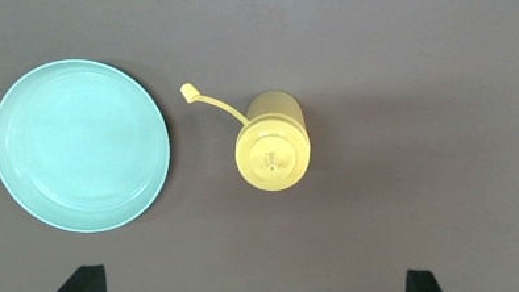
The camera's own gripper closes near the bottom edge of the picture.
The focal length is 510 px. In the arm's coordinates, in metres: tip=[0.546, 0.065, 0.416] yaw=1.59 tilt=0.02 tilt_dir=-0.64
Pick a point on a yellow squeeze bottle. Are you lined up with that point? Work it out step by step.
Yellow squeeze bottle: pixel (272, 141)
Where the gripper would land: (281, 129)
Offset right in the image ≈ -0.007 m
Offset up in the image ≈ -0.009 m
Image right, in the arm's axes = (cos(yaw), sin(yaw)) = (cos(1.59), sin(1.59)) = (-0.019, 1.000)
Image up, in the arm's axes = (-sin(yaw), cos(yaw)) = (-1.000, -0.019)
Move = offset right × image right + offset up × image up = -0.007 × (-0.019, 1.000) + (-0.009) × (-1.000, -0.019) = (0.009, -0.007) m
New position = tip + move = (0.546, 0.065) + (0.009, -0.007) = (0.555, 0.058) m
Distance to move = √(0.009² + (-0.007)²) = 0.011 m
Lined up (within 0.02 m)? 0.011 < 0.02, so yes
